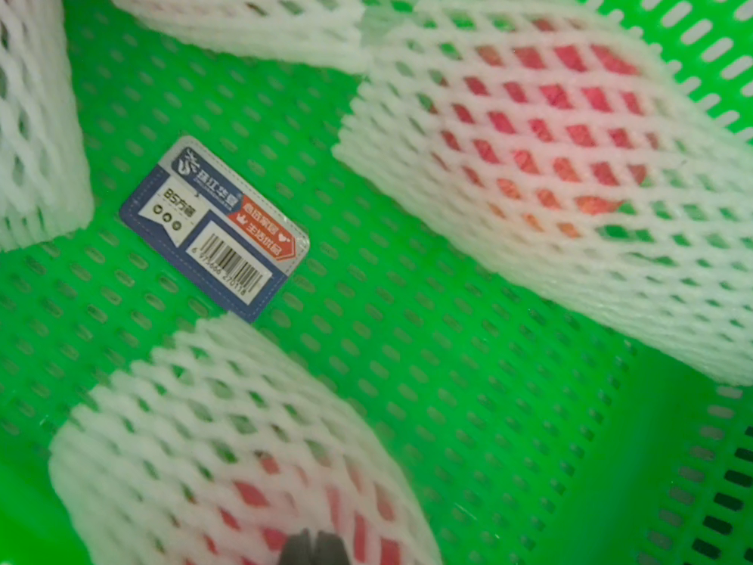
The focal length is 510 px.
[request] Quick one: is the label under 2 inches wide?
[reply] Yes
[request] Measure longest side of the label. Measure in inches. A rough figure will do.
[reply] 2
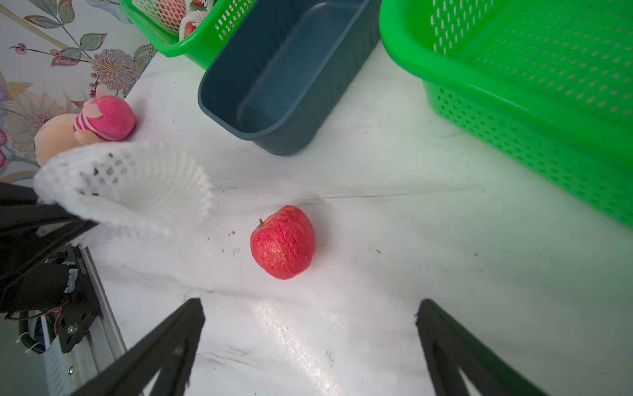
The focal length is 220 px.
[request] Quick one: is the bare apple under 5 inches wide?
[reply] Yes
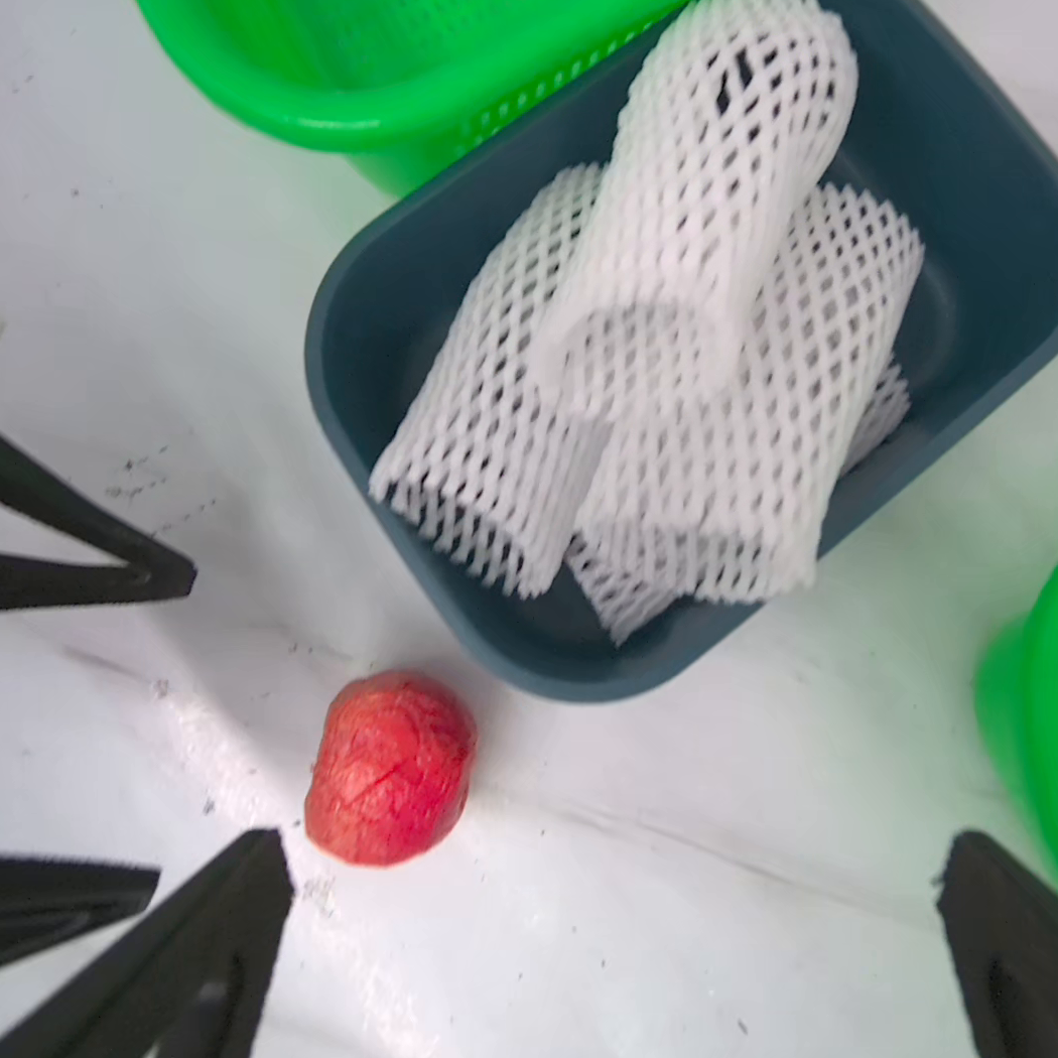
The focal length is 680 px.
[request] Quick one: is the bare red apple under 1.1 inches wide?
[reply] No
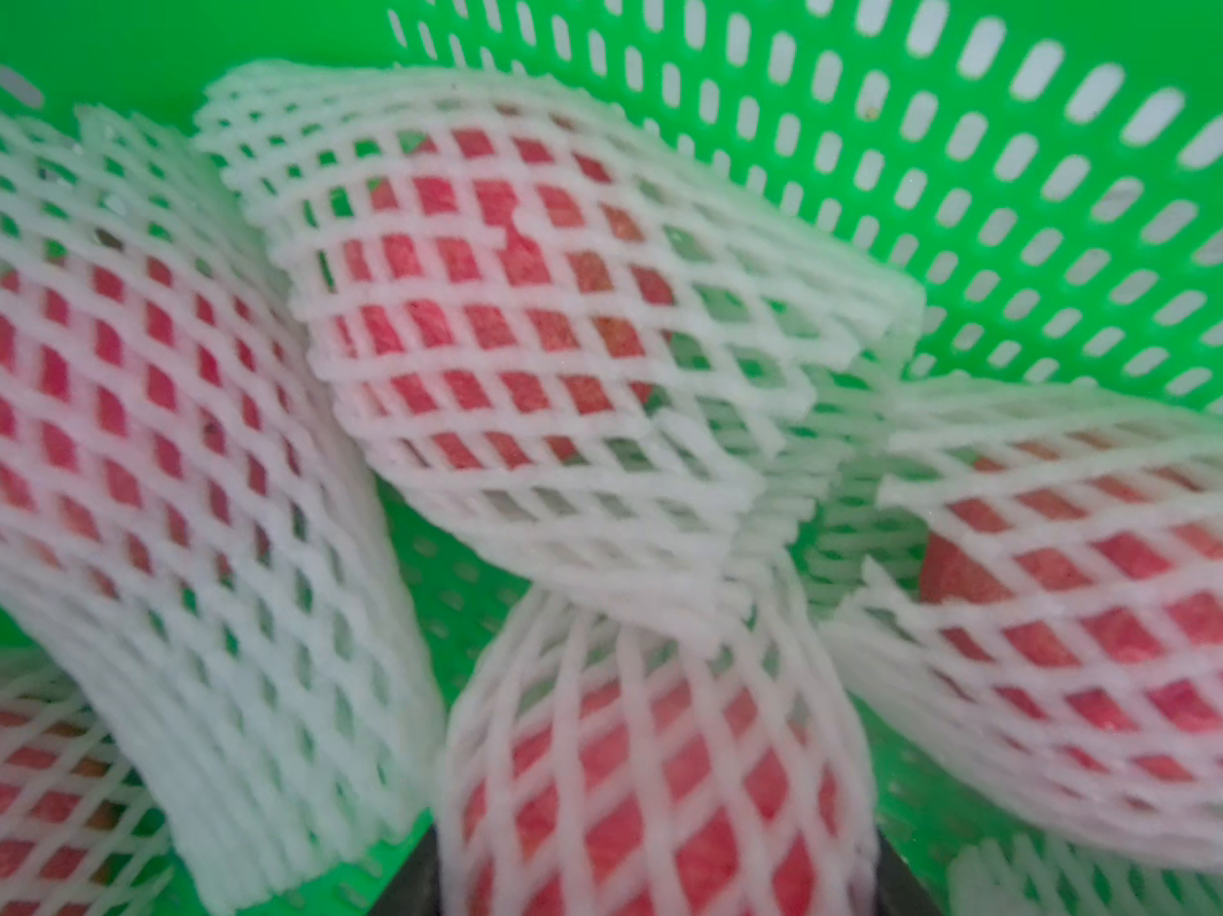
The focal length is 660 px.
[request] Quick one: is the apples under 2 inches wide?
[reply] No
